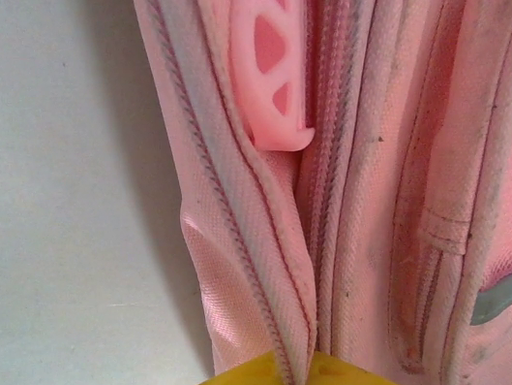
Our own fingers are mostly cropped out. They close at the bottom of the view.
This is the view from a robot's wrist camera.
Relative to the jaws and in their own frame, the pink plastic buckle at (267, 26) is 1 cm to the left, 8 cm up and 2 cm forward.
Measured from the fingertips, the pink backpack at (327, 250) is 3 cm away.
